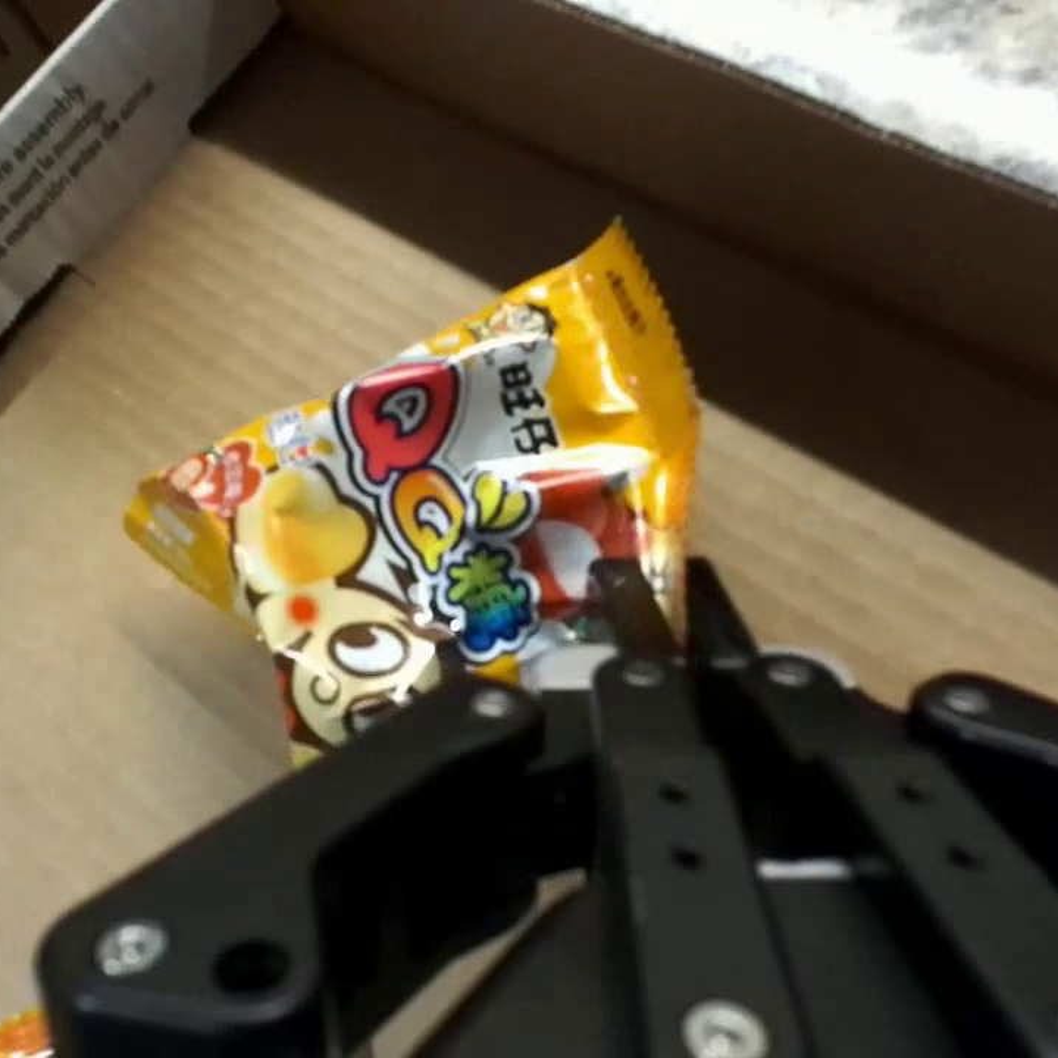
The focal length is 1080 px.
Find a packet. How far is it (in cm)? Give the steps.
Pixel: (391, 523)
Edge pixels: (254, 630), (692, 393)
Size in the image = sqrt((692 - 254)**2 + (630 - 393)**2) = 498 px
Physical size ~ 7.3 cm
Distance = focal length * physical size / size in the image = 1080 * 7.3 / 498 = 15.8 cm
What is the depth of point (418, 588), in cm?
15.7
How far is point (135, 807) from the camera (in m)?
0.203
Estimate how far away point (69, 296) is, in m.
0.250
